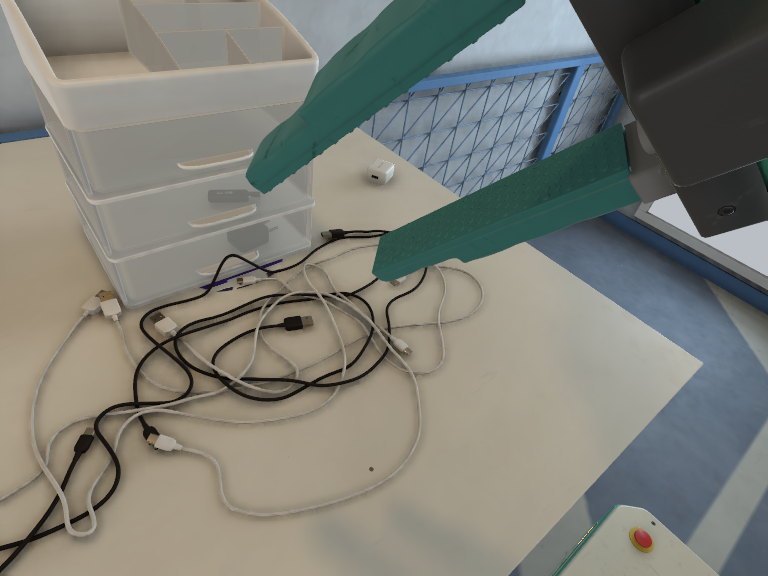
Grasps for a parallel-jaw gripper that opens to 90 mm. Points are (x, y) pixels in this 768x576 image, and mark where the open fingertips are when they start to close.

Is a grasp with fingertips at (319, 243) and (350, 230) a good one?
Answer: No

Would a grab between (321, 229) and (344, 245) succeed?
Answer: Yes

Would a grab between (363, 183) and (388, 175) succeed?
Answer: No

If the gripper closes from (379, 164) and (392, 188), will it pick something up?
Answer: Yes

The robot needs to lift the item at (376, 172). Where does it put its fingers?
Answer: [[364, 171], [395, 181]]

